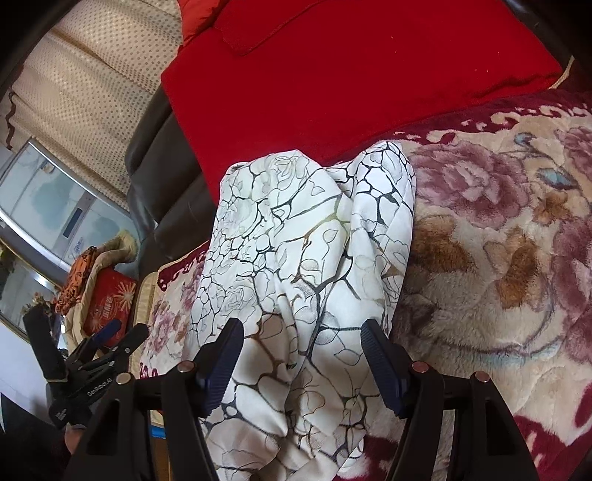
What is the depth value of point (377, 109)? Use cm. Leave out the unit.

30.7

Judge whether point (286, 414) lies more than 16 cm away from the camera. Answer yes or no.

No

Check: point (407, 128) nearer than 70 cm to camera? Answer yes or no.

Yes

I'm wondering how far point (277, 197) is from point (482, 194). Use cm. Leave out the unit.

19.0

